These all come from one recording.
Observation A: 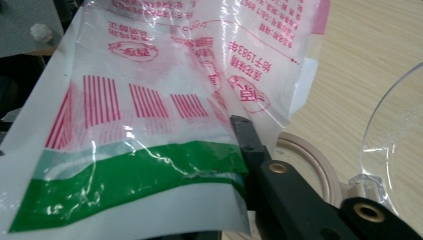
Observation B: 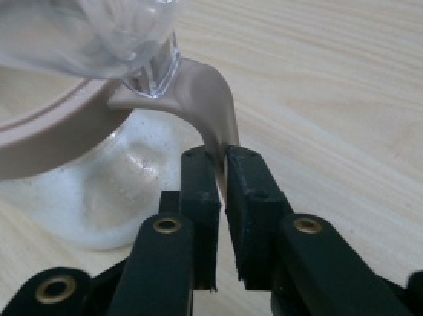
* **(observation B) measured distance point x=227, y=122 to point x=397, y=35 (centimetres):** 16
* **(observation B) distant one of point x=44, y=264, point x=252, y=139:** point x=252, y=139
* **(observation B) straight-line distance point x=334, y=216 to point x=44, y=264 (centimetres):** 14
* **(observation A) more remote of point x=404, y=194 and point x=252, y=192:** point x=404, y=194
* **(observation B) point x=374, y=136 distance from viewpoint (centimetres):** 17
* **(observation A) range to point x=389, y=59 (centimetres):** 30
